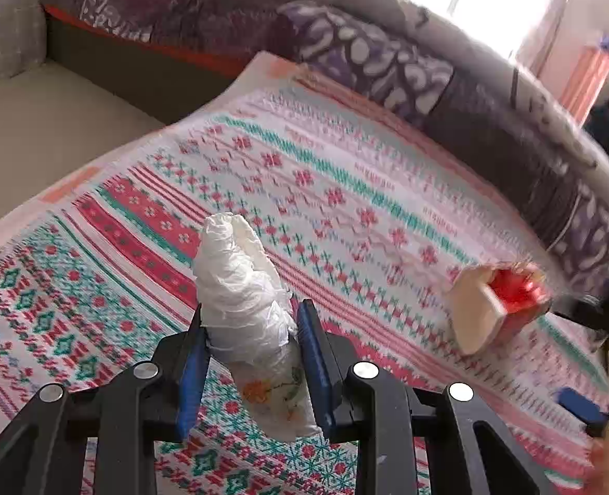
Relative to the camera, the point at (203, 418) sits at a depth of 13 cm.
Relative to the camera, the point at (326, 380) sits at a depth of 8 cm.
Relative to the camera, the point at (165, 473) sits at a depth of 11 cm.
